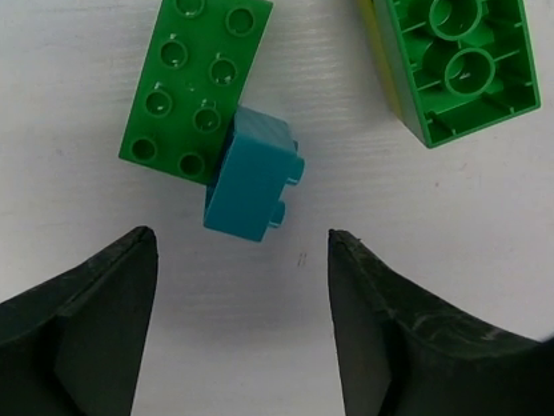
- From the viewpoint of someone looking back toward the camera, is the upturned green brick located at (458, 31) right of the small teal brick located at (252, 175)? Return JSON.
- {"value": "no"}
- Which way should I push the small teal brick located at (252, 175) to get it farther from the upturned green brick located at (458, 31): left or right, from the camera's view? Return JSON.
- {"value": "left"}
